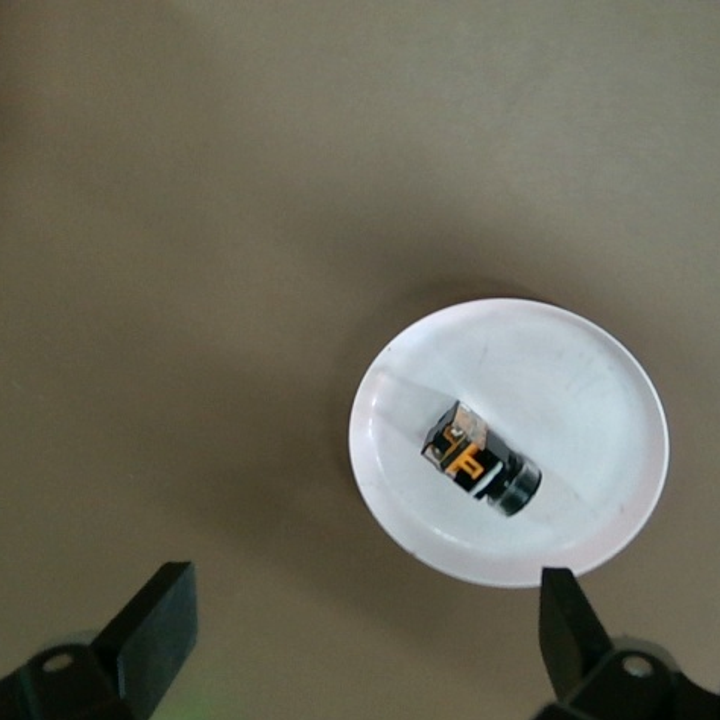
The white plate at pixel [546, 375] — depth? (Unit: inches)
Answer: 13.5 inches, roughly.
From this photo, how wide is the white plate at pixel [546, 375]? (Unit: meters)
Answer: It measures about 0.185 meters.
